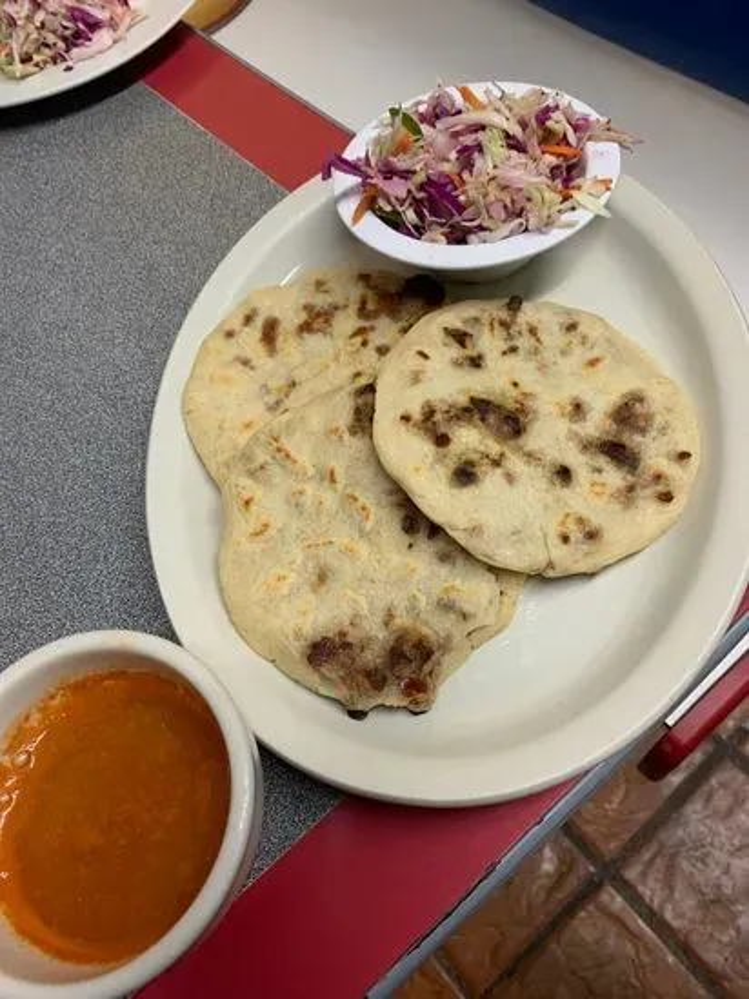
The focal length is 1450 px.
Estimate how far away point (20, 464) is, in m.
0.608
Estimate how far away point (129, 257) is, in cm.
65.7
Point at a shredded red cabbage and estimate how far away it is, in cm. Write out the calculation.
Location: (482, 166)
Opposite edges: (326, 177), (631, 144)
Size in pixels = √((631 − 326)² + (177 − 144)²) = 307 px
Actual size ≈ 12.1 cm
Distance from the camera = focal length × actual size ÷ size in pixels = 1450 × 12.1 ÷ 307 = 57.1 cm
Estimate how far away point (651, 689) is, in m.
0.486
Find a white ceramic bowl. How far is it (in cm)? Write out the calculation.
Location: (468, 253)
Opposite edges: (351, 231), (613, 187)
Size in pixels = √((613 − 351)² + (231 − 187)²) = 266 px
Actual size ≈ 10.2 cm
Distance from the camera = focal length × actual size ÷ size in pixels = 1450 × 10.2 ÷ 266 = 55.6 cm
